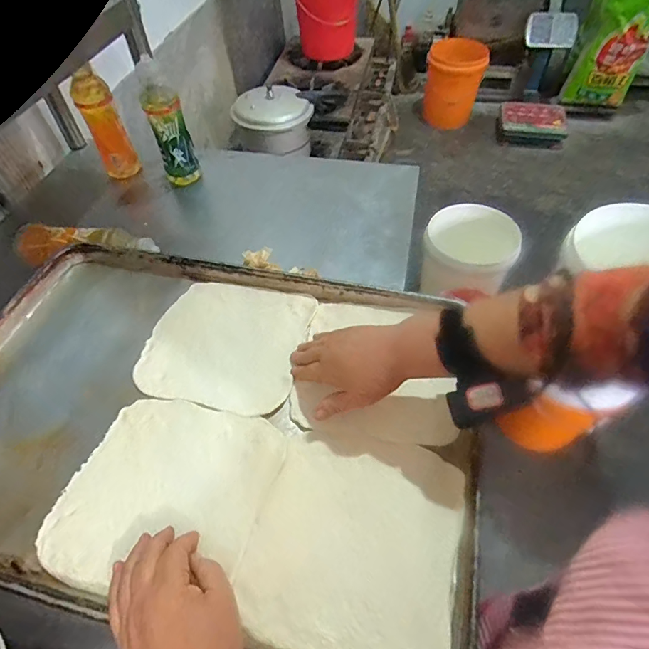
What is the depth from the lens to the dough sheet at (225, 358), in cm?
54.7
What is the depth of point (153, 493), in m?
0.429
